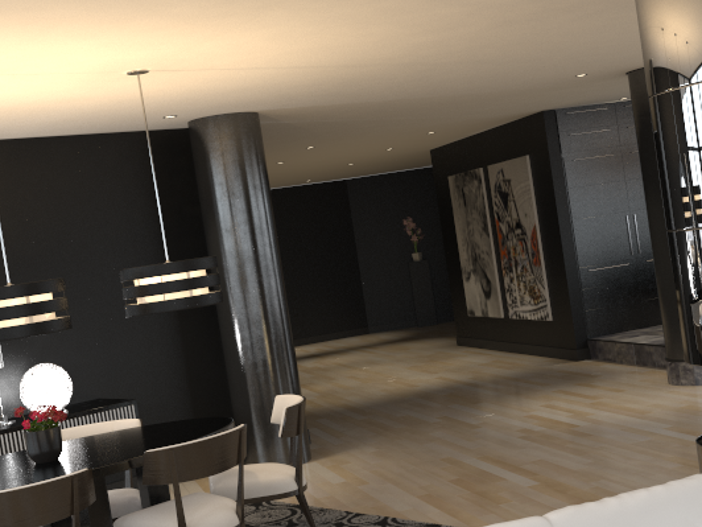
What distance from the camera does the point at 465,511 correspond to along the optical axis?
6706mm

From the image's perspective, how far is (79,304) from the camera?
875 centimetres

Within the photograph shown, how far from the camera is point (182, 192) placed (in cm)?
934

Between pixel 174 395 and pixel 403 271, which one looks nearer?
pixel 174 395

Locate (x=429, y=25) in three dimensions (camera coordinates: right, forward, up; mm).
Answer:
(427, 6326, 1285)

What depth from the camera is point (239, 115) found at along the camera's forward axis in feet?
29.2

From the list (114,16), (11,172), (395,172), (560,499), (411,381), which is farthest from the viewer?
(395,172)

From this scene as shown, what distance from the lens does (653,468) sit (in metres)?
7.03

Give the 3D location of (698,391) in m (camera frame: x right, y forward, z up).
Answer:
(2.87, 9.46, -1.06)

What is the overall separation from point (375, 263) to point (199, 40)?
14679mm

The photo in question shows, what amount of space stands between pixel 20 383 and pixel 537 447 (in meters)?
3.62

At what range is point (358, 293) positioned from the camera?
2041 cm

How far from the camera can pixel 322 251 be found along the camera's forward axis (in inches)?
798

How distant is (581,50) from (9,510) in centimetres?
508

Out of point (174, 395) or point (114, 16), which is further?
point (174, 395)

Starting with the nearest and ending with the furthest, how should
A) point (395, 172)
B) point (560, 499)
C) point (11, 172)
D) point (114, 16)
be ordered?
point (114, 16)
point (560, 499)
point (11, 172)
point (395, 172)

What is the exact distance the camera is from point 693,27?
4693mm

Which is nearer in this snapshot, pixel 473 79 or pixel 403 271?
pixel 473 79

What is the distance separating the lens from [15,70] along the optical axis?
5948mm

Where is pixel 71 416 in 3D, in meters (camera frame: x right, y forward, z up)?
(-1.89, 8.01, -1.04)

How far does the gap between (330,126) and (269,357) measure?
113 inches

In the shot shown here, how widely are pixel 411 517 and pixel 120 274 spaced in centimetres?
218

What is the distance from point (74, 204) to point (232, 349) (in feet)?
5.24
